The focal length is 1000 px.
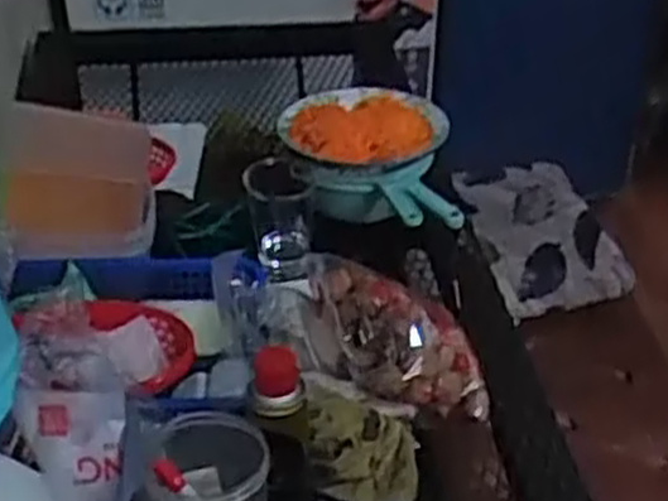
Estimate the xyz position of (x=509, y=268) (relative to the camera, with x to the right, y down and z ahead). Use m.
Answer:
(0.300, 0.030, 1.694)

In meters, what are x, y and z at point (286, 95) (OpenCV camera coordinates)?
(-0.081, -0.262, 1.700)

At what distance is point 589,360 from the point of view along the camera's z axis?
1.709 meters

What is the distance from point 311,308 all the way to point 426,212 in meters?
0.246

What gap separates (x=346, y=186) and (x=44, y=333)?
0.461 m

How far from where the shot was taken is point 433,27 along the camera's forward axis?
100.86 inches

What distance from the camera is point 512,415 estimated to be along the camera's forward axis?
39.95 inches

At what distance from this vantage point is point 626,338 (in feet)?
5.766

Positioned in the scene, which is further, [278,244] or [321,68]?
[321,68]

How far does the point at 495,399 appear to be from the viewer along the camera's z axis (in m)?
1.022

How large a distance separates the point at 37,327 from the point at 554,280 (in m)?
1.005

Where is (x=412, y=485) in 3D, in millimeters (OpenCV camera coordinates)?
(72, 217, 914)

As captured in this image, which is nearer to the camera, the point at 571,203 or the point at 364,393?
the point at 364,393

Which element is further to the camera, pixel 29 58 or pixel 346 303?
pixel 29 58

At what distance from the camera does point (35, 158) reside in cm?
110.4

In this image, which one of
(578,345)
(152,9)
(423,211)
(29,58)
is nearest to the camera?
(423,211)

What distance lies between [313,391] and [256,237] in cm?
33.2

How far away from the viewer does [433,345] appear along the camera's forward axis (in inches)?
39.03

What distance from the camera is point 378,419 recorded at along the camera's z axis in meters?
0.946

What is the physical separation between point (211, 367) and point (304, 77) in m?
0.806

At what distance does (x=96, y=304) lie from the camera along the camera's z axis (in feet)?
3.313

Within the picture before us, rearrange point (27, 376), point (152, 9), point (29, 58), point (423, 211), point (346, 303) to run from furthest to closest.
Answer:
point (152, 9), point (29, 58), point (423, 211), point (346, 303), point (27, 376)

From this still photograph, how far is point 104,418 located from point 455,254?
57.7 centimetres
